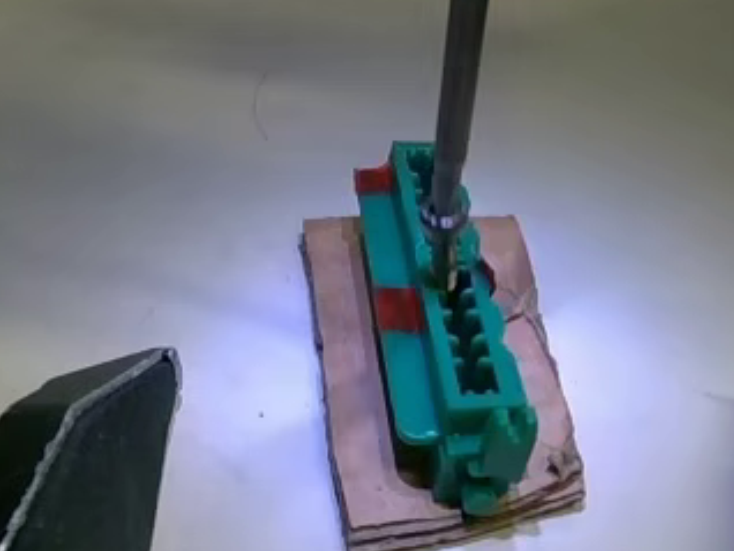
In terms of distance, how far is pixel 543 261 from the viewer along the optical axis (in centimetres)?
12.6

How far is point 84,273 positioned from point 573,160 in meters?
0.076

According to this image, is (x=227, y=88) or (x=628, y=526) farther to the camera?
(x=227, y=88)

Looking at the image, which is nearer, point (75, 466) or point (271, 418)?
point (75, 466)

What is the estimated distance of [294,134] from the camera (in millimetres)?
145

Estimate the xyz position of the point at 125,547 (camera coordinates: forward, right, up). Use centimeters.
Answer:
(8.5, -2.3, -2.6)

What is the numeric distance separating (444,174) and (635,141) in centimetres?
6.7

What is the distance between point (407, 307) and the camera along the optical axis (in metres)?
0.103

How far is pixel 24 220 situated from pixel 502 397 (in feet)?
0.247

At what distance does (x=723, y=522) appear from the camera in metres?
0.097

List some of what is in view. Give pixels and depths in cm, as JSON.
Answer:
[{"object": "green slotted holder", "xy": [453, 340], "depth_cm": 9.7}]

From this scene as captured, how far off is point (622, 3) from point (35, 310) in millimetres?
128

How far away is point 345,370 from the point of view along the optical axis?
0.107 meters

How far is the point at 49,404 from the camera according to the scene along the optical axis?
0.079 metres

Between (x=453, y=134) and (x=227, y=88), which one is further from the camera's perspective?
(x=227, y=88)

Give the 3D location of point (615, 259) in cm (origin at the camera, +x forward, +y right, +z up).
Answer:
(12.6, 3.5, 0.2)

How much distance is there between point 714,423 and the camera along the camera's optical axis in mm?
106

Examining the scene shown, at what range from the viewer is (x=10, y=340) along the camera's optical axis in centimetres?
11.3
